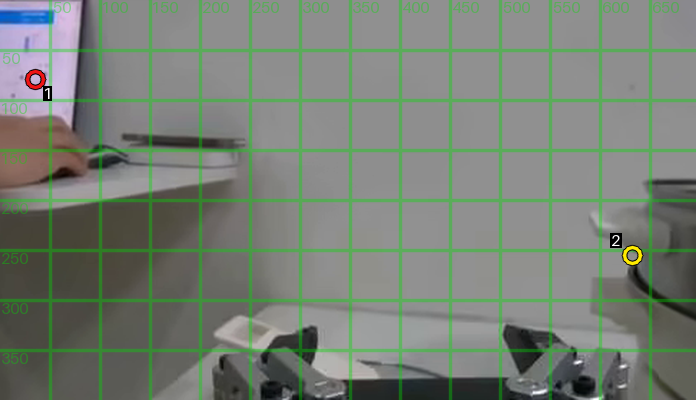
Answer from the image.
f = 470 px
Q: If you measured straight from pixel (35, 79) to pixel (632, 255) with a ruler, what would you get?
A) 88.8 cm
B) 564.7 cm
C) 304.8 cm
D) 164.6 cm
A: A
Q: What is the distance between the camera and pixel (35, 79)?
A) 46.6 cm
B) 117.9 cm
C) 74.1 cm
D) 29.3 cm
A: C
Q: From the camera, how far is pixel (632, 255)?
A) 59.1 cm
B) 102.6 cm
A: A
